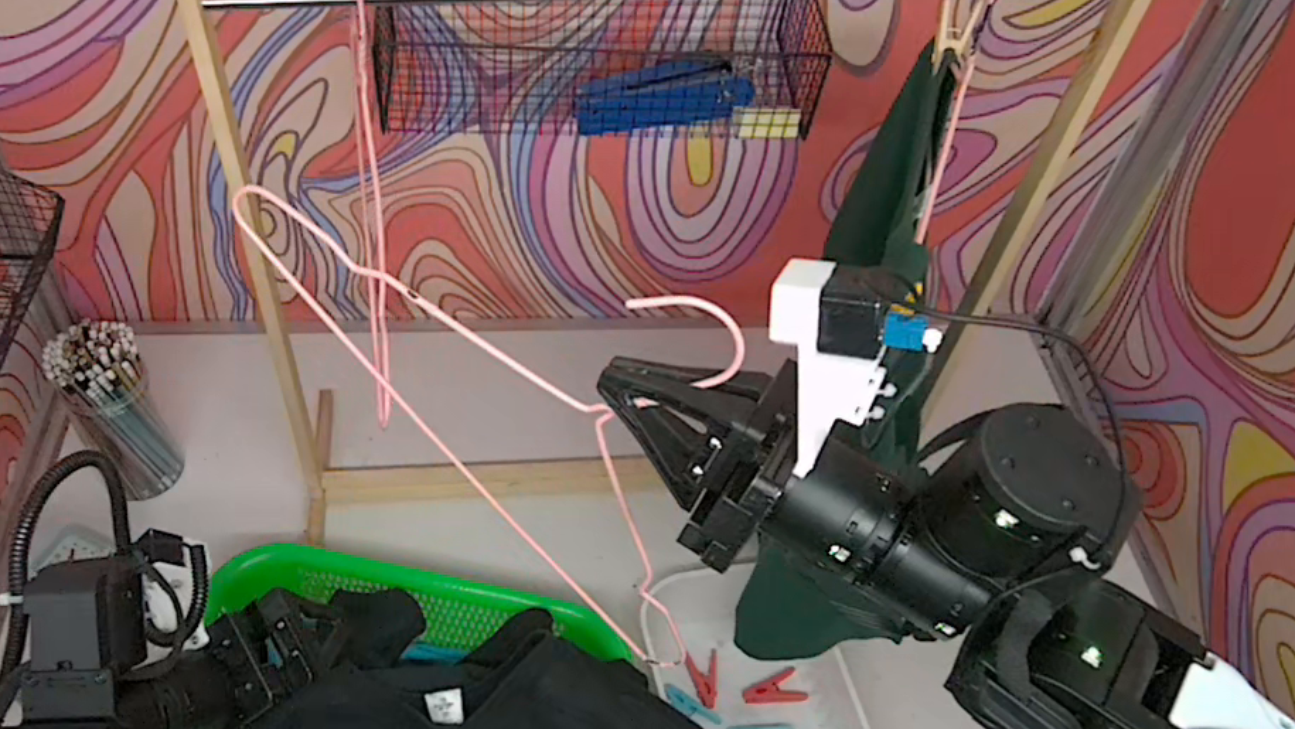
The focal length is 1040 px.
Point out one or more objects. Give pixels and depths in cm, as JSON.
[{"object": "blue item in basket", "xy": [639, 99], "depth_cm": 83.6}]
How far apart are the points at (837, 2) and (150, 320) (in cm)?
83.9
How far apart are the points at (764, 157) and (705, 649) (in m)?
0.523
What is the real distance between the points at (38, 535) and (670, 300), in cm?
81.6
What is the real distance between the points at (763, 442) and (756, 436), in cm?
0.4
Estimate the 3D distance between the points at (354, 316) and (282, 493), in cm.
28.0
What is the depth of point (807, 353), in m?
0.447
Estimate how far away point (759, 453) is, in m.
0.499
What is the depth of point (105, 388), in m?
0.947
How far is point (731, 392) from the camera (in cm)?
49.0
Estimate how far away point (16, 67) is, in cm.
100.4
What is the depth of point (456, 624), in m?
0.920
